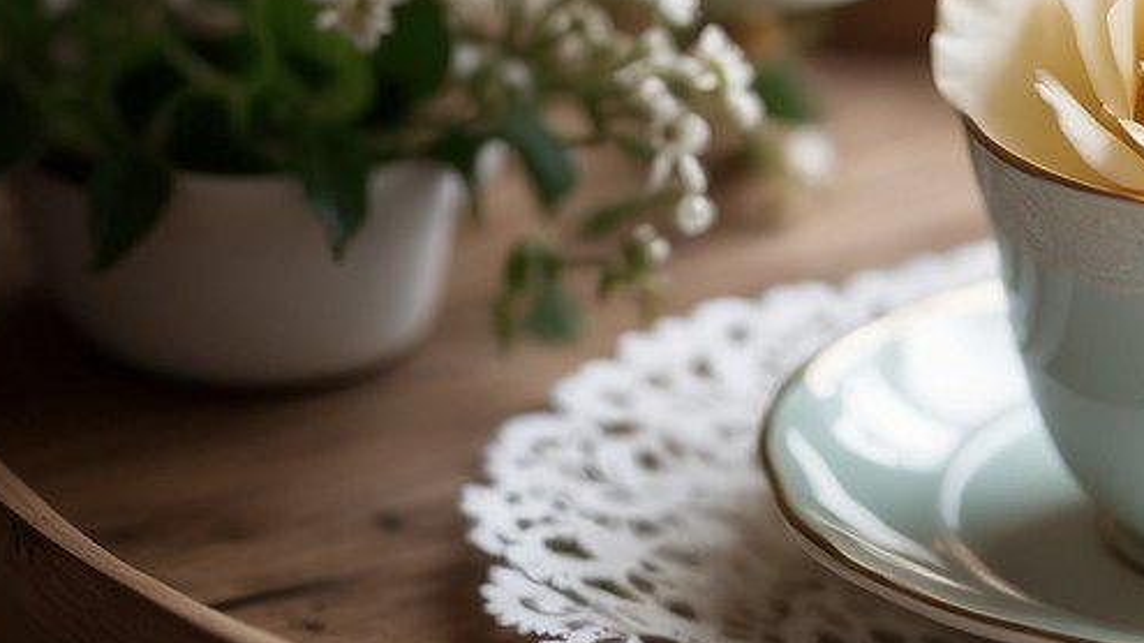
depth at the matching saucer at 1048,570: 25.2 in
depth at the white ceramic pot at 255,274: 27.5 in
